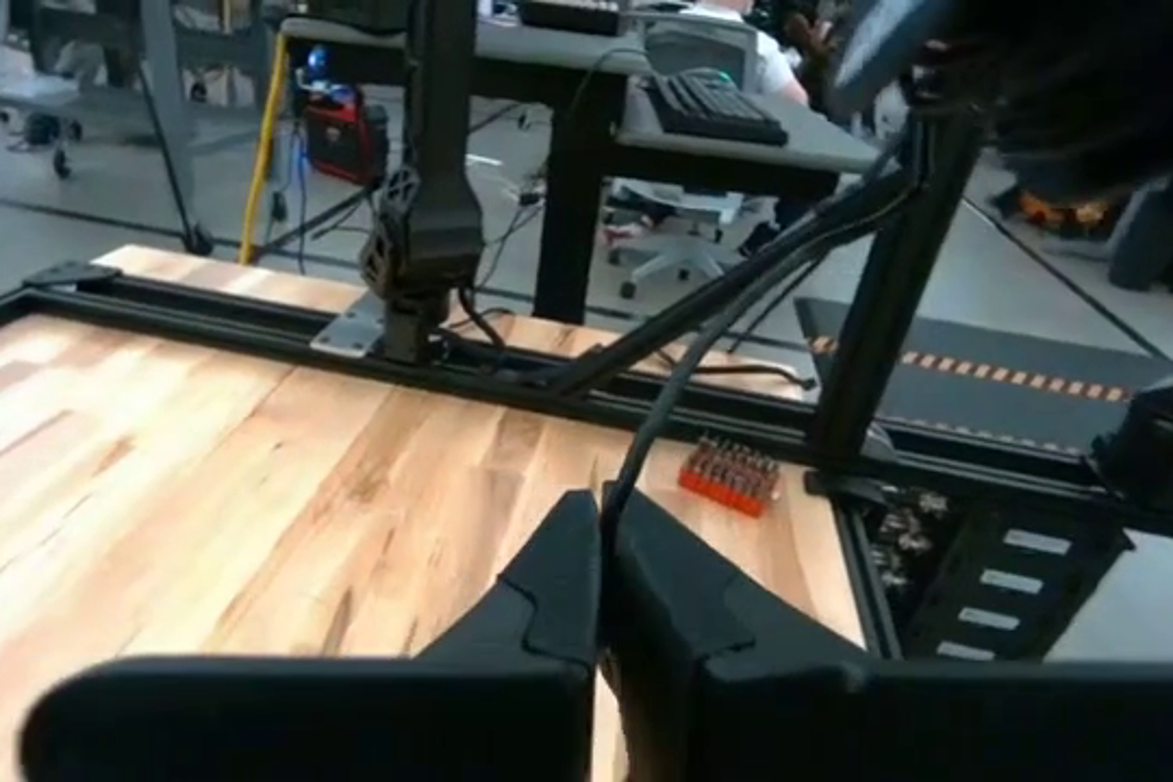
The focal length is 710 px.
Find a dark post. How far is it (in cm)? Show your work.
Location: (906, 248)
Opposite edges: (862, 271), (922, 291)
Size in pixels = sqrt((922 - 862)^2 + (291 - 271)^2) = 63 px
Actual size: about 4.2 cm
Depth = focal length * actual size / size in pixels = 710 * 4.2 / 63 = 47.3 cm
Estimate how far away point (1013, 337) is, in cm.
270.7
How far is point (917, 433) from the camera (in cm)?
59.6
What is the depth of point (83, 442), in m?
0.51
